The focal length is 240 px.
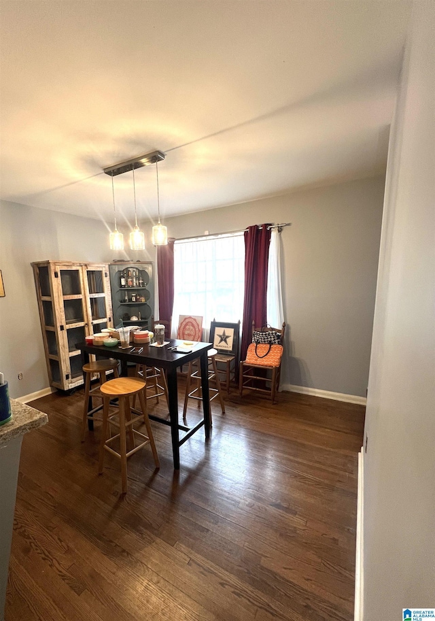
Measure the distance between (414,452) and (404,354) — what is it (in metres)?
0.26

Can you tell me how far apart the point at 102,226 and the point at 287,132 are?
130 inches

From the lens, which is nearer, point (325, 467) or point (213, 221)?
point (325, 467)

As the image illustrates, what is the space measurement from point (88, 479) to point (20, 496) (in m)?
0.43

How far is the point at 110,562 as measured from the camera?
1299mm

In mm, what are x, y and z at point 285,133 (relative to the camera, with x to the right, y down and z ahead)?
(483, -1249, 1688)

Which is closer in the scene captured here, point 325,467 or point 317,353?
point 325,467

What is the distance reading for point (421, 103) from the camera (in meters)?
0.65

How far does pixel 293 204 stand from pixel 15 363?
13.2ft

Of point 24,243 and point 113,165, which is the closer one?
point 113,165

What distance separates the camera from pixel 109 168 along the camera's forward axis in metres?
2.11

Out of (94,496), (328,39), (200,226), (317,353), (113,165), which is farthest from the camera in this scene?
(200,226)

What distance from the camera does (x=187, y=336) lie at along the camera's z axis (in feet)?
12.0

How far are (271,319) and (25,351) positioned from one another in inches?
129

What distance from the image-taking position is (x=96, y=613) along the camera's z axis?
3.61 ft

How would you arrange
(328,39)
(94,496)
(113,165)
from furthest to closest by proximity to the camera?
(113,165) → (94,496) → (328,39)

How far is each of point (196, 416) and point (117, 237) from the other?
206 centimetres

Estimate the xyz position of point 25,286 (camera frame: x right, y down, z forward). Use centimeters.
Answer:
(-248, -31, 309)

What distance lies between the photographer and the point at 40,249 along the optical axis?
3.22 metres

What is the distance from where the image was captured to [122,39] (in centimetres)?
101

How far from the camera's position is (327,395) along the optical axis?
3021mm

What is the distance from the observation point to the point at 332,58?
43.6 inches

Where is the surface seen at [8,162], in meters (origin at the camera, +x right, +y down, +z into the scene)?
(-1.74, -1.23, 1.99)
